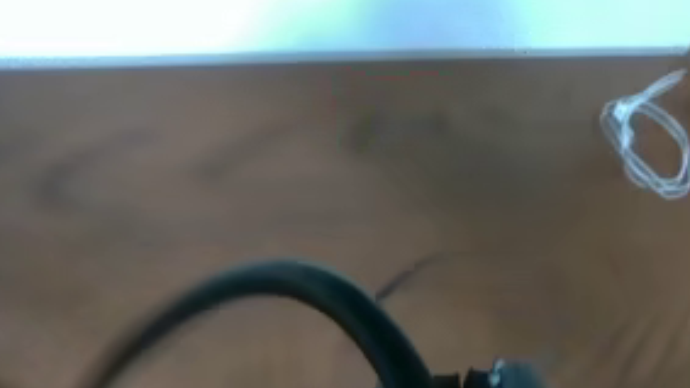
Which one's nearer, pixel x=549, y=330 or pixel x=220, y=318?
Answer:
The closer one is pixel x=220, y=318.
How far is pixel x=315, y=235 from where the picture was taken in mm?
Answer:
Close to 606 millimeters.
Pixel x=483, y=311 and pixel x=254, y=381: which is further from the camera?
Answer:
It's pixel x=483, y=311.
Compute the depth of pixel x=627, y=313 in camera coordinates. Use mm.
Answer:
Maybe 694 millimeters.
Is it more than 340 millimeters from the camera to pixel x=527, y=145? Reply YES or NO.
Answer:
YES
